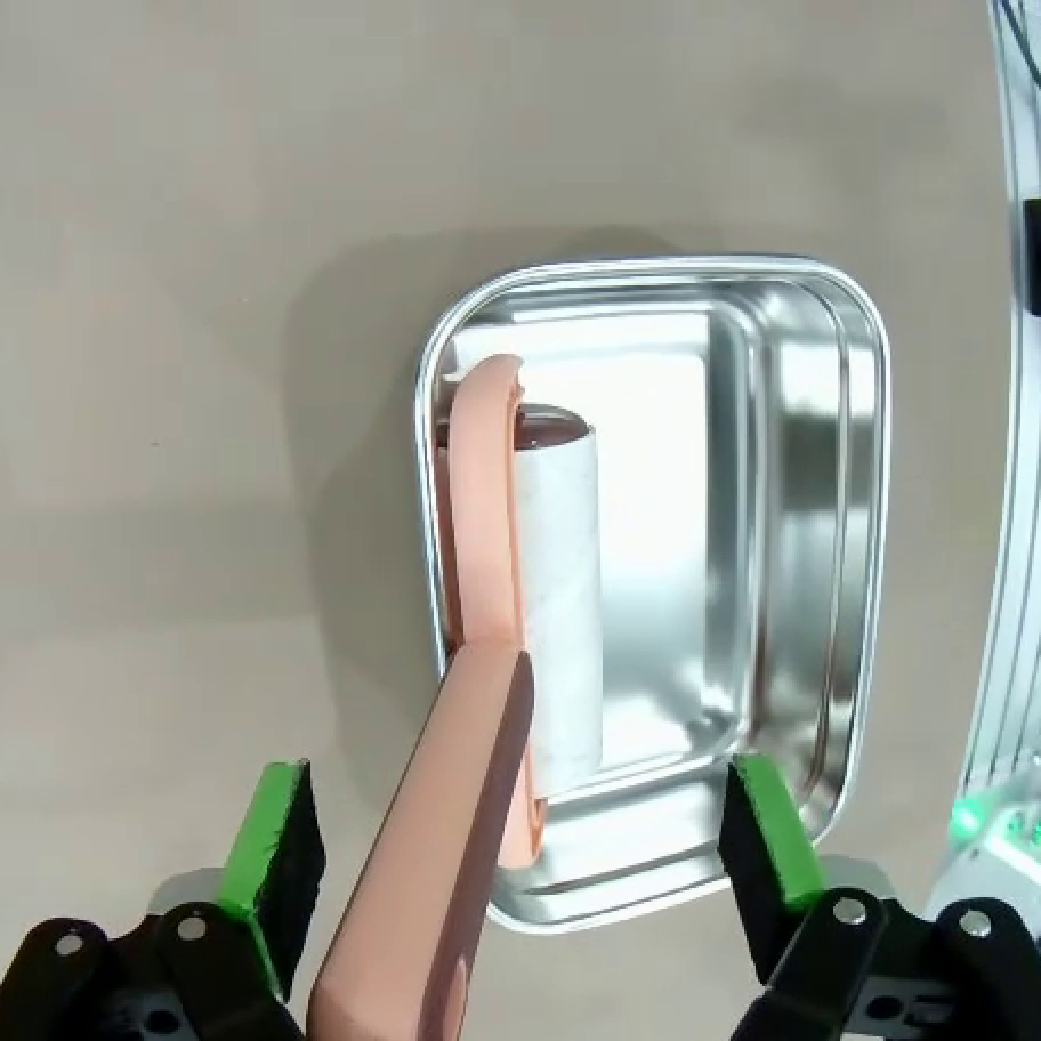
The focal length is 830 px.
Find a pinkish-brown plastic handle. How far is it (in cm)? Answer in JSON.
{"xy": [471, 711], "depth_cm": 16.1}
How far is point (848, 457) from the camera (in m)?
0.224
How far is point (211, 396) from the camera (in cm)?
21.5
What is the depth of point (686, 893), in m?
0.238
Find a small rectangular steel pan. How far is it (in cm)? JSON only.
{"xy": [875, 457], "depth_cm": 21.1}
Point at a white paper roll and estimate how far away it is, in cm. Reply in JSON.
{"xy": [562, 583], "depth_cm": 20.4}
